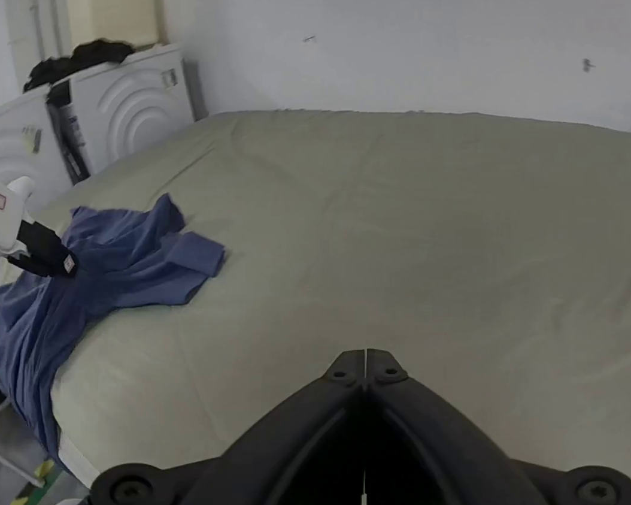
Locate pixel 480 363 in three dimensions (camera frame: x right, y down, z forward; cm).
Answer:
(14.9, 10.8, 28.1)

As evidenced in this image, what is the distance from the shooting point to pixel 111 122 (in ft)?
3.529

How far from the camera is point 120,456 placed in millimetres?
257

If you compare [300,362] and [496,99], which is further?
[496,99]

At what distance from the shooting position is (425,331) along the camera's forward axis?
32.5 cm

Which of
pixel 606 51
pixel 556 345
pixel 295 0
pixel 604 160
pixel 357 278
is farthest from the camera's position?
pixel 295 0

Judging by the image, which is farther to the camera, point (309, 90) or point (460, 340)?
point (309, 90)

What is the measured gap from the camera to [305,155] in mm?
760

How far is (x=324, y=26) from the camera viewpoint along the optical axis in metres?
1.053

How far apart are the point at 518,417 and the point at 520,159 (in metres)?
0.558

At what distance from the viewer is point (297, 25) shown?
43.14 inches

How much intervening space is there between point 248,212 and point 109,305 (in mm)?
275

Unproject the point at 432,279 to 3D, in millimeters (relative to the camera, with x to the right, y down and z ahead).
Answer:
(135, 33, 379)

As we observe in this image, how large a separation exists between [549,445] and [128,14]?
6.093 feet

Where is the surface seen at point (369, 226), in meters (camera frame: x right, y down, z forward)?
(0.078, -0.038, 0.487)

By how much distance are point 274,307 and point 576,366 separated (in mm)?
325

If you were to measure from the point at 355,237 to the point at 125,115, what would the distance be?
1139 mm

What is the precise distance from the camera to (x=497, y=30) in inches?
31.23

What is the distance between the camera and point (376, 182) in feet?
1.962

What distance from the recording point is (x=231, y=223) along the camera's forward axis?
0.555 metres

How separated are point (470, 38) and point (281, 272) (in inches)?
38.05

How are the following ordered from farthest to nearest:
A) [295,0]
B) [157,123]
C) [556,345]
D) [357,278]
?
1. [157,123]
2. [295,0]
3. [357,278]
4. [556,345]
